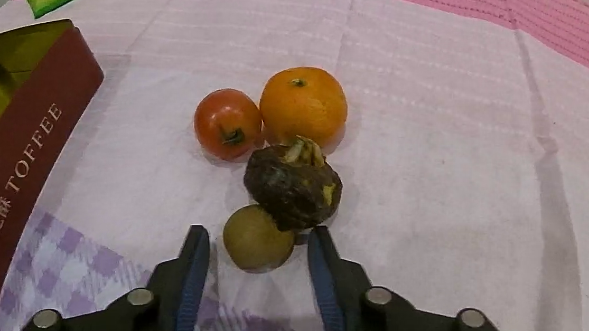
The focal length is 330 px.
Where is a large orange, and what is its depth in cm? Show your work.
Pixel: (301, 101)
Endpoints: (260, 100), (347, 110)
Size in pixels = √((347 − 260)² + (110 − 100)²) = 88 px
Real size ≈ 4.0 cm
Depth = focal length × real size ÷ size in pixels = 330 × 4.0 ÷ 88 = 15.0 cm
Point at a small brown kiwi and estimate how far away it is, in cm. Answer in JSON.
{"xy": [258, 246], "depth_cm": 11.4}
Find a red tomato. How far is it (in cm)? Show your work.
Pixel: (228, 122)
Endpoints: (199, 140), (255, 105)
Size in pixels = √((255 − 199)² + (140 − 105)²) = 66 px
Real size ≈ 3.0 cm
Depth = focal length × real size ÷ size in pixels = 330 × 3.0 ÷ 66 = 15.0 cm
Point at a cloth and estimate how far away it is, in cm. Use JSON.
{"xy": [507, 153], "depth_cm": 13.7}
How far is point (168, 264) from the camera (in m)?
0.10
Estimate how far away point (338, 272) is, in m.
0.09
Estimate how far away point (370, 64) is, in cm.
18.4
